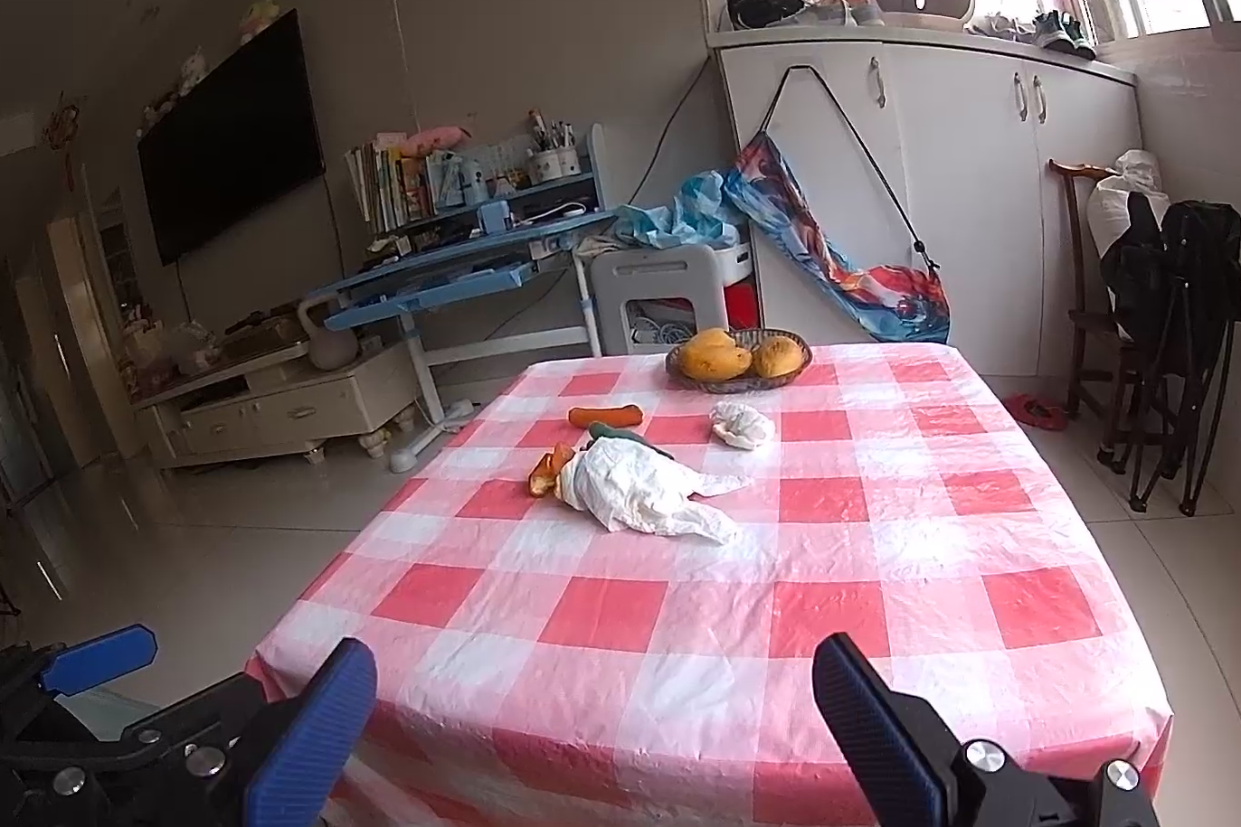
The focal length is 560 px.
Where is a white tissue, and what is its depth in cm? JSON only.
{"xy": [621, 483], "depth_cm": 34.9}
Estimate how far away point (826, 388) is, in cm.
47.3
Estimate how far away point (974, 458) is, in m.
0.325
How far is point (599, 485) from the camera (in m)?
0.352
